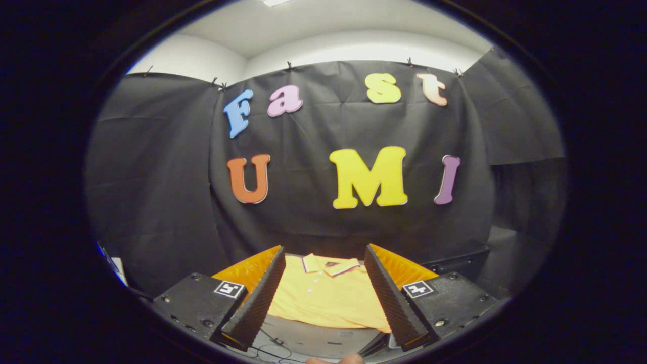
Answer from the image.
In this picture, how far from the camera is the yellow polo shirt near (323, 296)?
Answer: Approximately 0.29 m.
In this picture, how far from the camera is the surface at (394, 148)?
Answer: Approximately 0.72 m.
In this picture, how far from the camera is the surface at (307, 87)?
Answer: Approximately 0.76 m.
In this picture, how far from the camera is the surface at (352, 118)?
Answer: Approximately 0.74 m.
